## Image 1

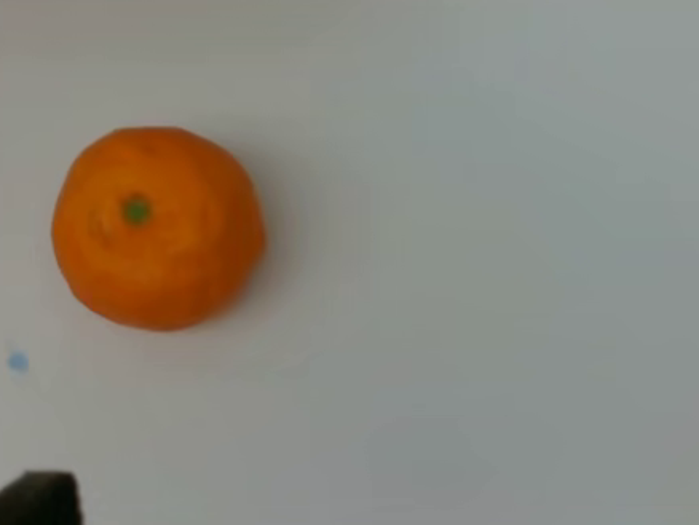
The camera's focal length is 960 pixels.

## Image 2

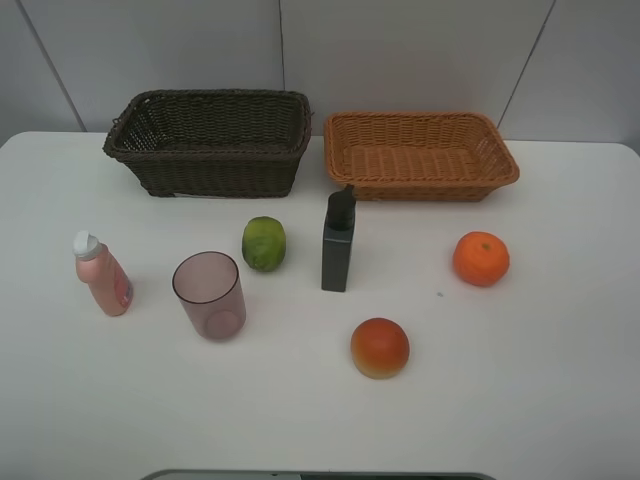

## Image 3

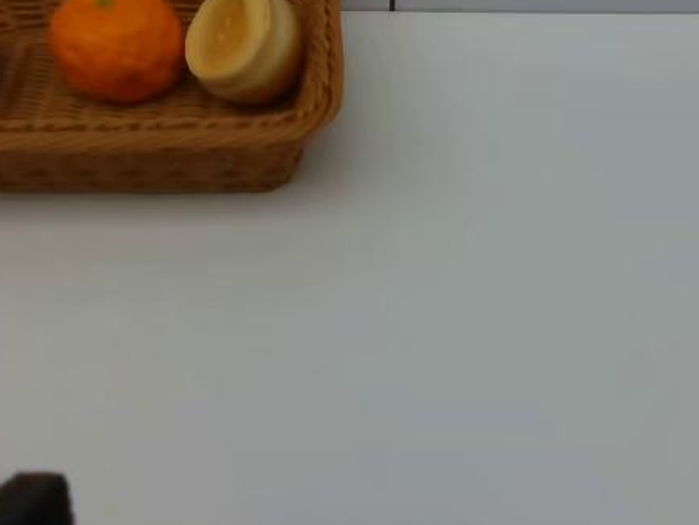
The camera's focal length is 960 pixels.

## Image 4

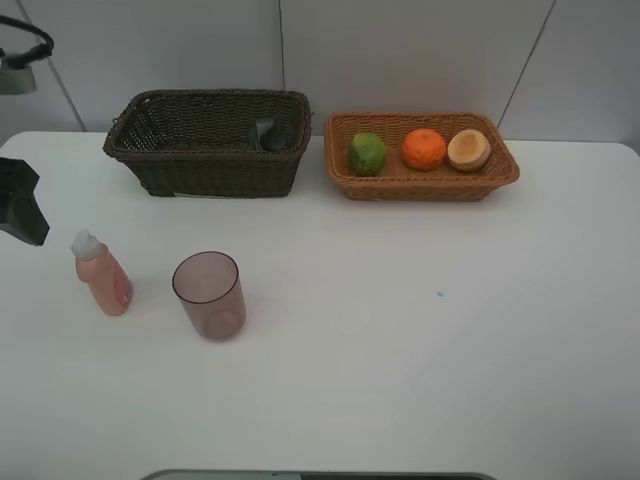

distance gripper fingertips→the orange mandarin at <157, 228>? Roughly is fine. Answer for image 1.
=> 24 cm
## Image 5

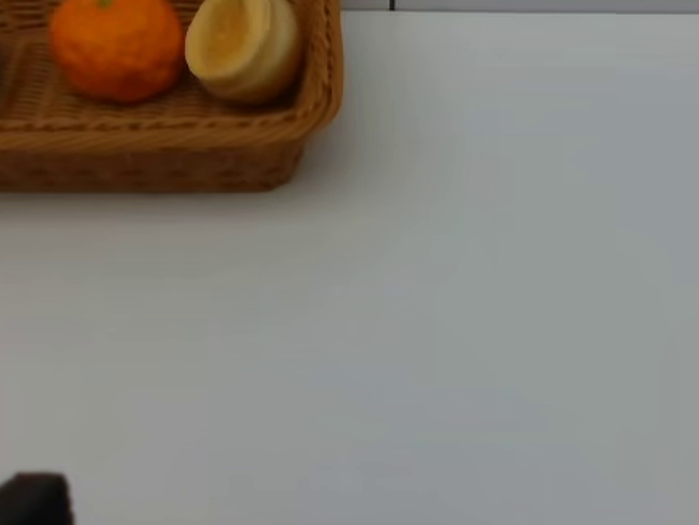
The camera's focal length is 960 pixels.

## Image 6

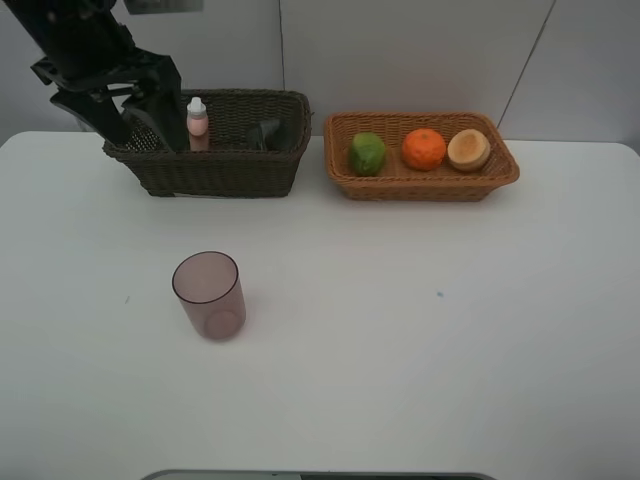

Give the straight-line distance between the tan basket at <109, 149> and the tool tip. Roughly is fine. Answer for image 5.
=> 40 cm
